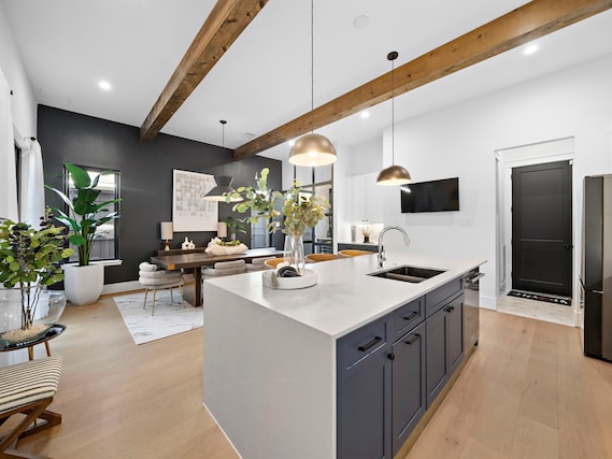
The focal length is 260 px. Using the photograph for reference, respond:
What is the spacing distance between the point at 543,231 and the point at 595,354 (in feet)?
8.76

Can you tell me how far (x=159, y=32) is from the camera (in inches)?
104

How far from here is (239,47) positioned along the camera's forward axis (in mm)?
2834

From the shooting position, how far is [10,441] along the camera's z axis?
1205 millimetres

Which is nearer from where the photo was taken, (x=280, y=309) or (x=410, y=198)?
(x=280, y=309)

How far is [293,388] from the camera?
109 centimetres

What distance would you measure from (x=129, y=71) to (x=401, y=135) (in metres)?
4.27

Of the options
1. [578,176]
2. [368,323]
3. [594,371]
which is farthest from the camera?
[578,176]

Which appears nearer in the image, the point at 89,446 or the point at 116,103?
the point at 89,446

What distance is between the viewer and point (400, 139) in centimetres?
488

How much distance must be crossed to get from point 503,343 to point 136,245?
5.91 metres

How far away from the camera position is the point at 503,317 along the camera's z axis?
3.57 meters

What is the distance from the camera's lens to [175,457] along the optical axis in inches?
56.9

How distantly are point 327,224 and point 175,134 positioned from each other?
3.86 meters

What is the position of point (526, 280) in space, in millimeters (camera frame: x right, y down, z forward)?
(3939, 902, 4734)

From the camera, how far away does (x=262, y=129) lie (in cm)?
527

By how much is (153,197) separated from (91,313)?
240 centimetres

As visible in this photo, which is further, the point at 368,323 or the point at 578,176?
the point at 578,176

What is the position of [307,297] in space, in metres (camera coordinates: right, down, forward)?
(0.01, 0.36, 1.42)

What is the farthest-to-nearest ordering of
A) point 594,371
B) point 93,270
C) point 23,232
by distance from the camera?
point 93,270, point 594,371, point 23,232

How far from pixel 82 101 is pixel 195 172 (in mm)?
2162

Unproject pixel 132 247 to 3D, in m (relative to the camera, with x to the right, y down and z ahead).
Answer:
(-3.32, 0.35, 5.04)

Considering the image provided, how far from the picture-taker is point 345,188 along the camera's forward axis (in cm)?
622
